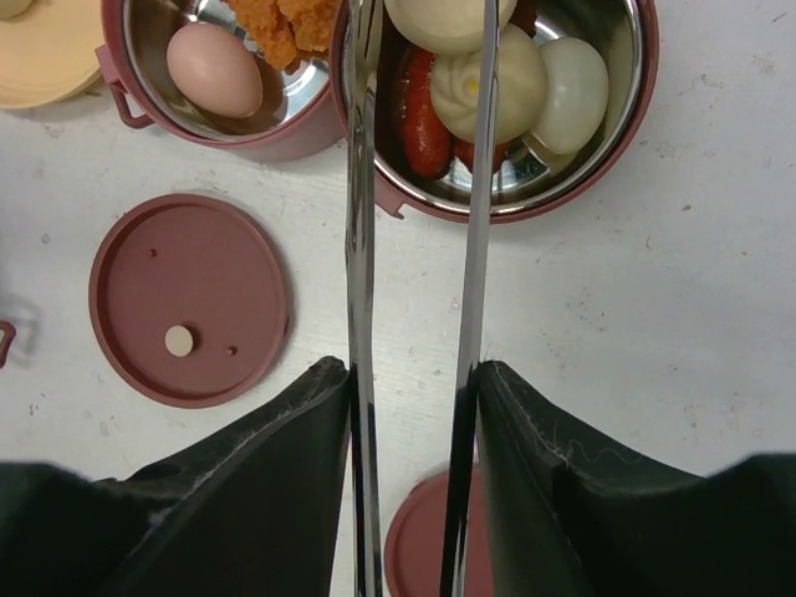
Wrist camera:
For the white egg at x=577, y=71, what's the left/right correction for the gripper (centimetres)?
8 right

Work out how far left or right the pinkish egg at x=214, y=71 is from the claw. Answer in centimetres.
12 left

The gripper needs to line up with the maroon steel-lined container at x=295, y=131; what side-to-side move does that take (centimetres)?
7 left

how far do the fingers have to go forward to get to the maroon steel-lined container at x=295, y=131
Answer in centimetres. Leave out the unit.
18

How far ahead of your fingertips is the white egg at x=577, y=71, counting only the way the gripper faces (centimetres)? Leave out the unit.
18

